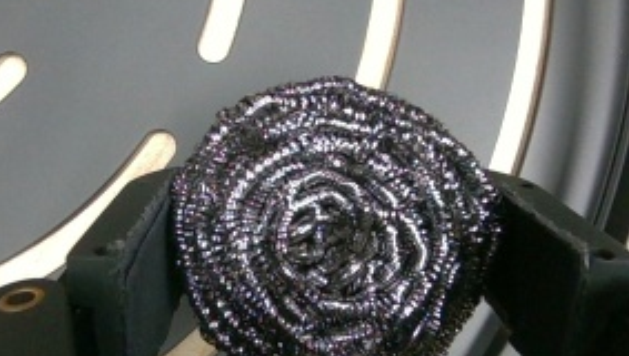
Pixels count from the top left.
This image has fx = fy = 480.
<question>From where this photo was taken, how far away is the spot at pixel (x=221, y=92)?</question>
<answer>4.7 in.</answer>
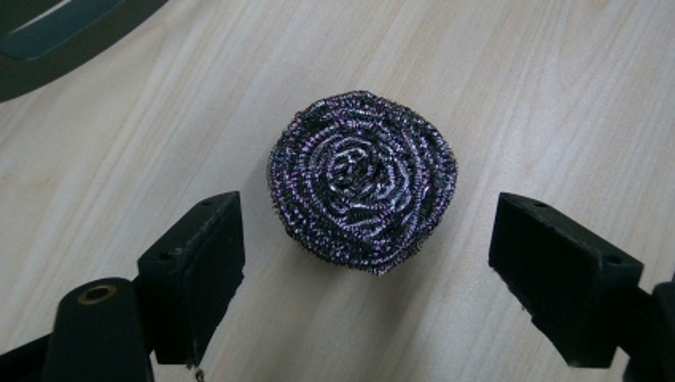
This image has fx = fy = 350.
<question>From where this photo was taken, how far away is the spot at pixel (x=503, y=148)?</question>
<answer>5.7 in.</answer>
